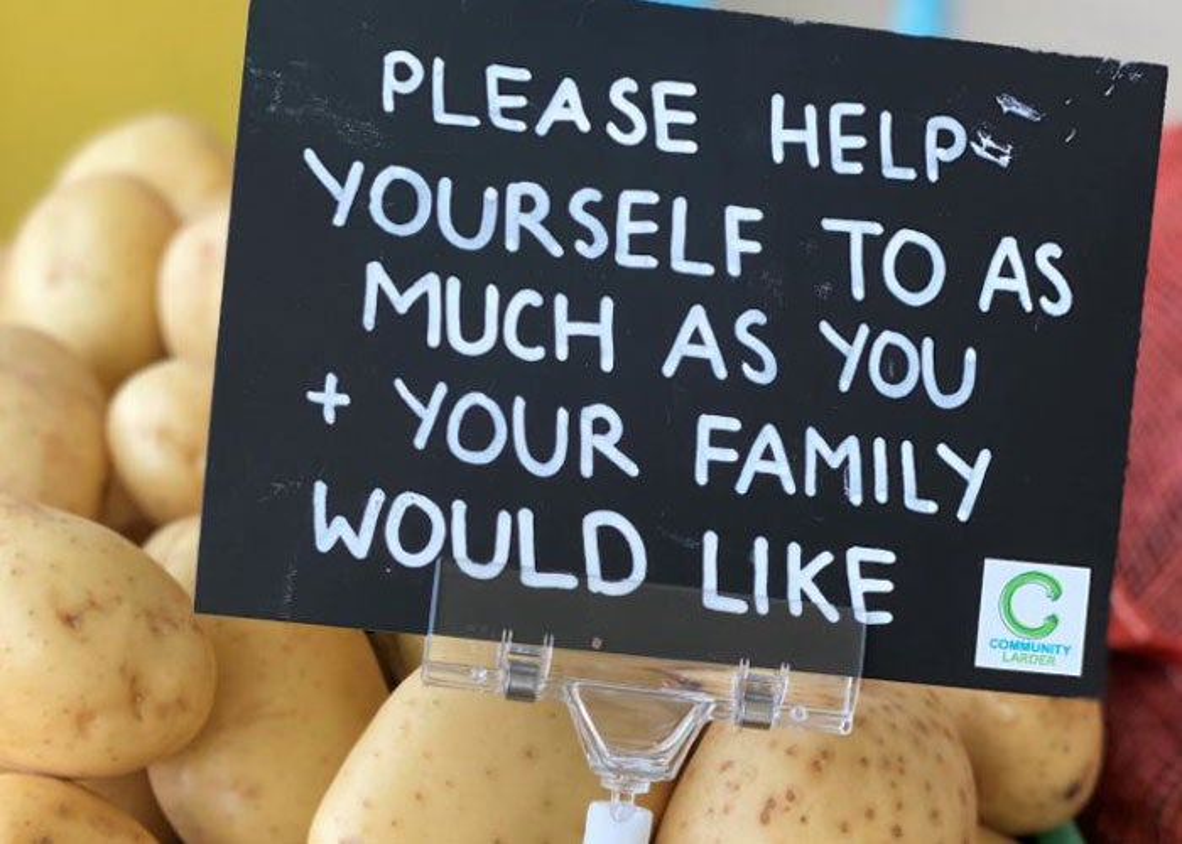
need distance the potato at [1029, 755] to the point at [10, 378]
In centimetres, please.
31.5 cm
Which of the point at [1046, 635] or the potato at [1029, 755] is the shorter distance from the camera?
the point at [1046, 635]
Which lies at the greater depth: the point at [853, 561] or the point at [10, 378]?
the point at [10, 378]
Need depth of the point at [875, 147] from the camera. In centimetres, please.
56.5 cm
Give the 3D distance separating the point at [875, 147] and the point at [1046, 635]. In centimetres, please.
12.1 cm
